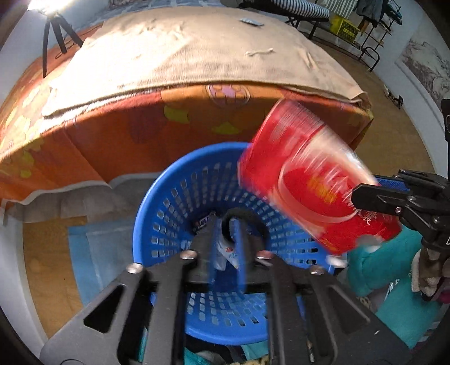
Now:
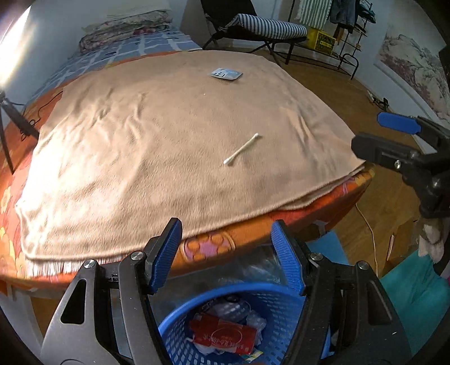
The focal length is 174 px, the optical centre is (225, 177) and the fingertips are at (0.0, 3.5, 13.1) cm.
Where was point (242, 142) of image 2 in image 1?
[260, 49]
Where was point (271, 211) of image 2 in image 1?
[279, 85]
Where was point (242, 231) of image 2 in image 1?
[256, 89]
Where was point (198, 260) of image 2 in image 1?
[219, 97]
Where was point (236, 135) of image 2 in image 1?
[256, 46]
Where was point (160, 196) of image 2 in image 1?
[196, 60]
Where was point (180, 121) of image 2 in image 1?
[214, 35]
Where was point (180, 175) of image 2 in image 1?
[213, 54]
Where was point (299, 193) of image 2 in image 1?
[302, 84]
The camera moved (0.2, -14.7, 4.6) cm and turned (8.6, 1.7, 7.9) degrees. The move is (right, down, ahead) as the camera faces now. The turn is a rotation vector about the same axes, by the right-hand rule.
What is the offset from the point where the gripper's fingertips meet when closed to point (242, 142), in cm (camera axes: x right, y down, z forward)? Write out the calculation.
Same point in image 1: (260, 49)
Lens distortion: too large to triangulate
Depth by eye ≈ 23.3 cm
Right of the camera ≈ 2.4 cm
Down from the camera ≈ -4.8 cm
Offset = (right, down, depth) − fingertips = (2.4, -4.8, 23.3) − (0.0, 3.5, 13.1) = (2.4, -8.3, 10.2) cm
Is that point where the fingertips would close? no
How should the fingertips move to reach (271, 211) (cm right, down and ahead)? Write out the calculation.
Same point in image 1: (279, 85)
Lens distortion: too large to triangulate
Depth by eye ≈ 19.3 cm
Right of the camera ≈ 5.3 cm
Down from the camera ≈ 3.9 cm
Offset = (right, down, depth) − fingertips = (5.3, 3.9, 19.3) − (0.0, 3.5, 13.1) = (5.3, 0.4, 6.2) cm
Is that point where the fingertips would close? no
